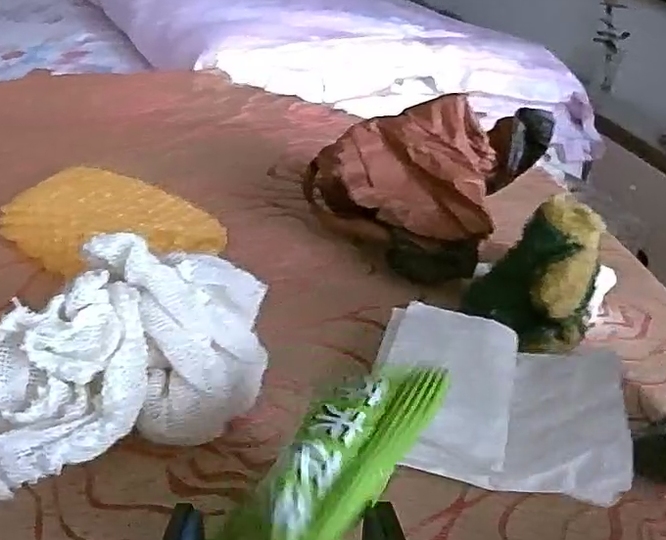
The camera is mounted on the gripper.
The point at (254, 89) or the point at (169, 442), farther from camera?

The more distant is the point at (254, 89).

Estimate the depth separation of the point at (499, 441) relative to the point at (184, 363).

by 2.3 cm

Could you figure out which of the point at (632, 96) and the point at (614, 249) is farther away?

The point at (632, 96).

